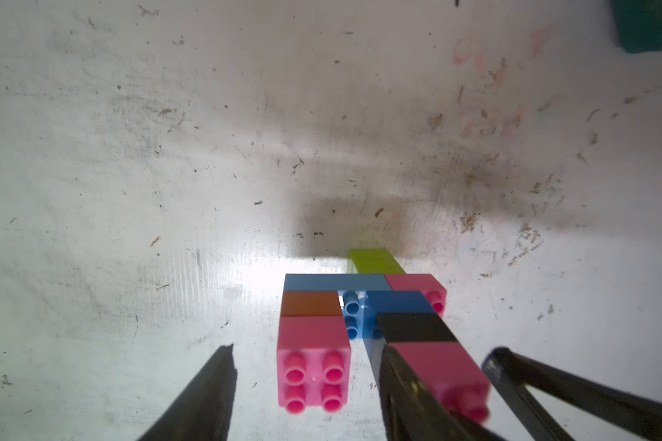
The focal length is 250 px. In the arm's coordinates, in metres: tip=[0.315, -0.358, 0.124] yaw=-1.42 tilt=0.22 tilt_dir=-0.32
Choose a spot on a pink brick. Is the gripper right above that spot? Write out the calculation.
Pink brick: pixel (312, 355)
Spot straight below the gripper: (304, 336)
Gap right in the picture ≈ 0.002 m
Gap up in the picture ≈ -0.004 m
Picture right, in the arm's axes = (cos(yaw), sin(yaw)) = (cos(-1.42), sin(-1.42)) = (0.150, -0.989)
Picture up, in the arm's axes = (-sin(yaw), cos(yaw)) = (0.989, 0.150)
Move = gap right × picture right + gap up × picture up = 0.002 × (0.150, -0.989) + (-0.004) × (0.989, 0.150) = (-0.004, -0.003) m
New position = tip + move = (0.315, -0.358) + (-0.004, -0.003) = (0.311, -0.361) m
Distance to move = √((-0.004)² + (-0.003)²) = 0.005 m
Lined up (within 0.02 m)? 0.005 < 0.02, so yes
